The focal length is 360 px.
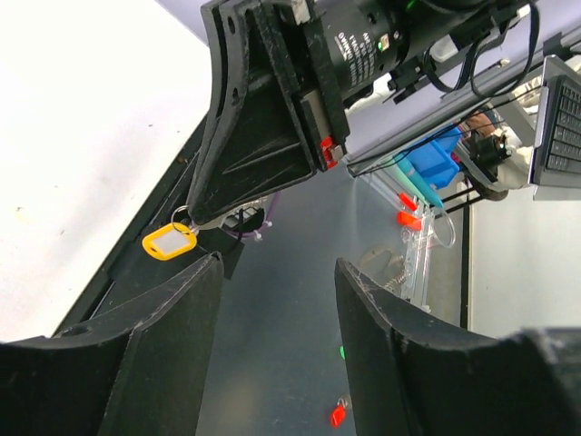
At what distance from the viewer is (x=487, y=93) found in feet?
1.85

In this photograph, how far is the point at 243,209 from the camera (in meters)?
0.58

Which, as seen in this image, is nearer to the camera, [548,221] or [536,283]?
[536,283]

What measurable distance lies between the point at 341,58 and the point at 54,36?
48.7cm

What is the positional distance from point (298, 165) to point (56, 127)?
393mm

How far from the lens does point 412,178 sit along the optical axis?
3.078 ft

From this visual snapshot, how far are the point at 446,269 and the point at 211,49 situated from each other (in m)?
2.50

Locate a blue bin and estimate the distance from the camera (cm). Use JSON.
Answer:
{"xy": [436, 163], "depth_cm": 95.1}

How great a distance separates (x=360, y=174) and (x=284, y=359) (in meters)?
0.43

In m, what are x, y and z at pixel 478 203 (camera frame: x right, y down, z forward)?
(1.501, -0.143, 2.798)

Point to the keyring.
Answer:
(170, 242)

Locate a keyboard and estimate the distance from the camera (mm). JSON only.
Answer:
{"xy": [558, 118], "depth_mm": 477}

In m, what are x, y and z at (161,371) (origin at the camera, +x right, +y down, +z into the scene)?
(-0.029, 0.034, 0.082)

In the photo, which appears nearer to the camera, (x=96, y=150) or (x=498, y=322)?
(x=96, y=150)

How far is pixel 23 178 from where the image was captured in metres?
0.41

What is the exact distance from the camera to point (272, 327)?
55.5 centimetres

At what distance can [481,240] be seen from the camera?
258.9cm

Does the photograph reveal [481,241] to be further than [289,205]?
Yes

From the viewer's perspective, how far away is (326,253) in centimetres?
67.0

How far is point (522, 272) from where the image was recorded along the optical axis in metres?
2.22
